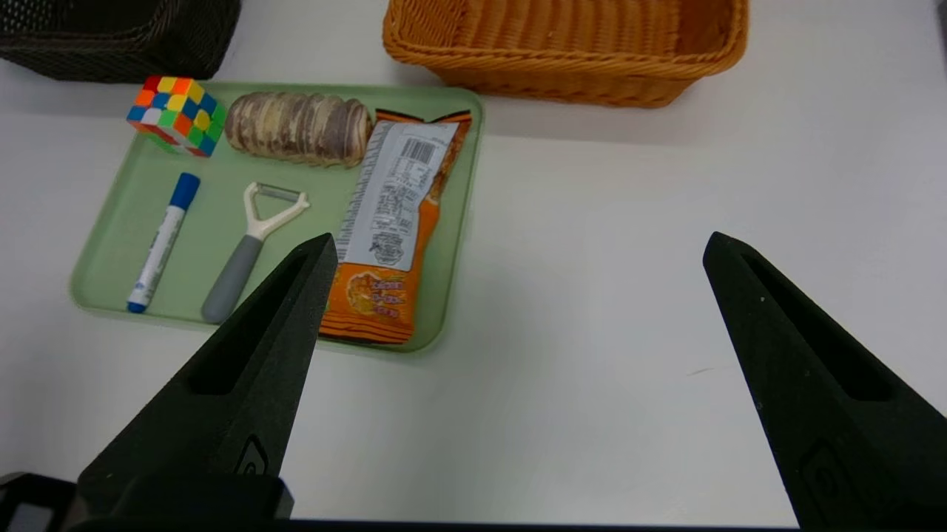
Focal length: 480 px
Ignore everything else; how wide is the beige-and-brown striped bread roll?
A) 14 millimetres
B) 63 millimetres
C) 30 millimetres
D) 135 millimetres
B
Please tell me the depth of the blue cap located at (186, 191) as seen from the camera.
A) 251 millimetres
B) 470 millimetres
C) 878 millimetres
B
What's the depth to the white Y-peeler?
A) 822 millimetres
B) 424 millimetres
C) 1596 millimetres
B
